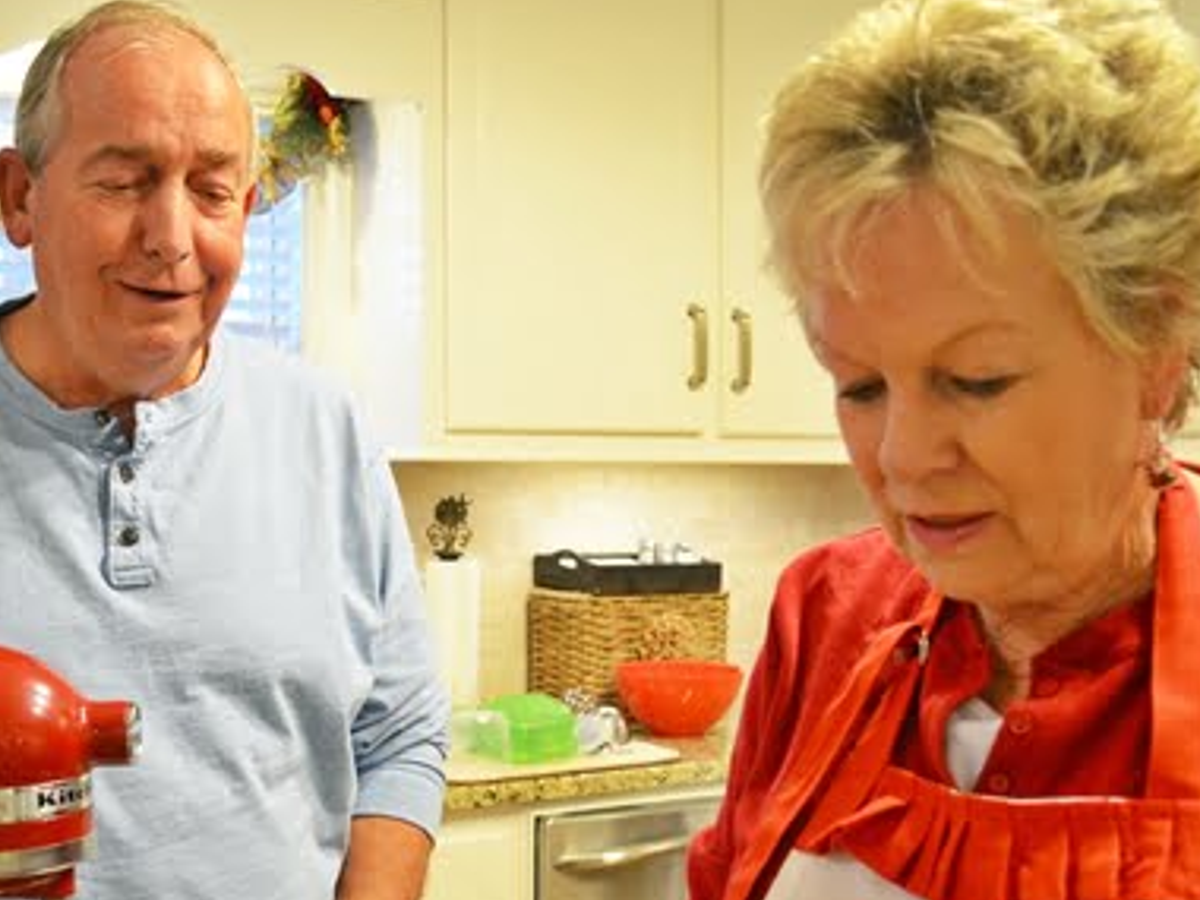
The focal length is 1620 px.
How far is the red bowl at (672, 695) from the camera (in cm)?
324.6
